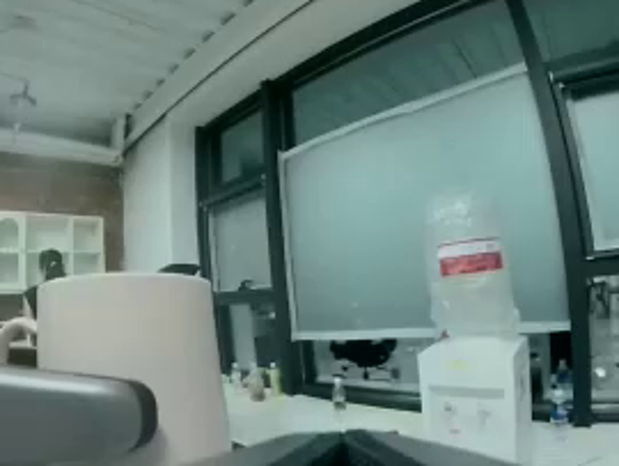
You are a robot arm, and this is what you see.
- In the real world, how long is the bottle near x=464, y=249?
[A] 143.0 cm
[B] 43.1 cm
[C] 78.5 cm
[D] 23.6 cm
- [B]
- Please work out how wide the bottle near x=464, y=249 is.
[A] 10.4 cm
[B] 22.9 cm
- [B]
